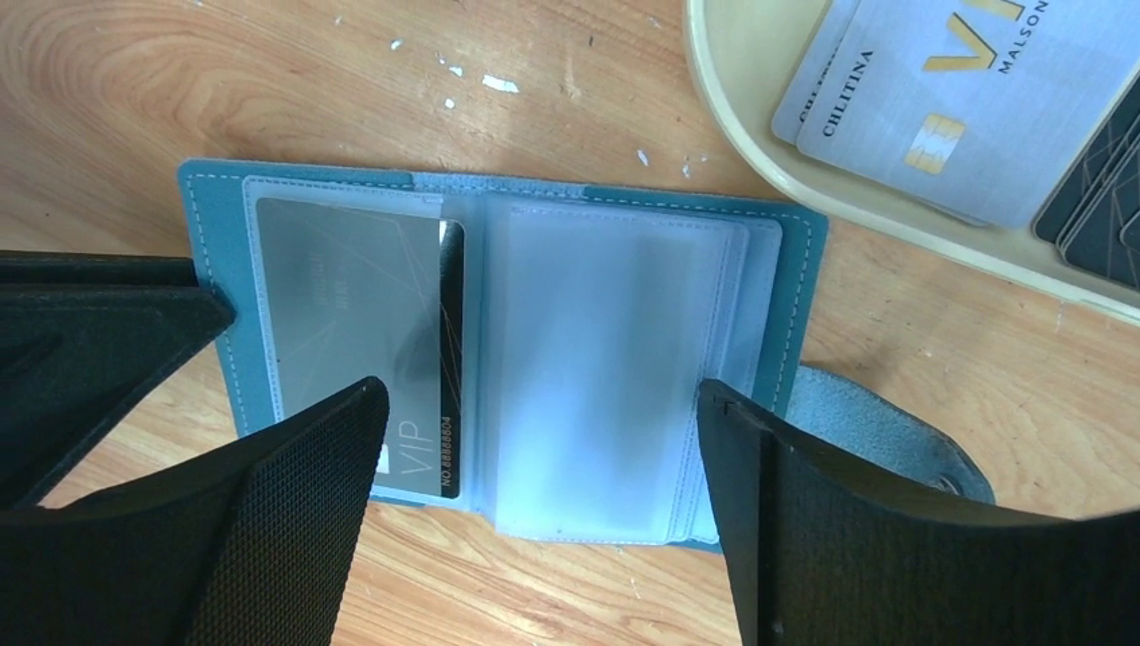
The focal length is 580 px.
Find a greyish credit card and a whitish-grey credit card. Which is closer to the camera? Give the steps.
Greyish credit card: pixel (362, 268), depth: about 14.8 cm
Whitish-grey credit card: pixel (971, 88), depth: about 11.8 cm
Depths: 11.8 < 14.8
Closer to the camera: whitish-grey credit card
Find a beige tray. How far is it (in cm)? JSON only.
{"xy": [749, 34], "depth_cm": 12.7}
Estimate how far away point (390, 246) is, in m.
0.146
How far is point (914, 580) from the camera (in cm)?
5.8
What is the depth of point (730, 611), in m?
0.187
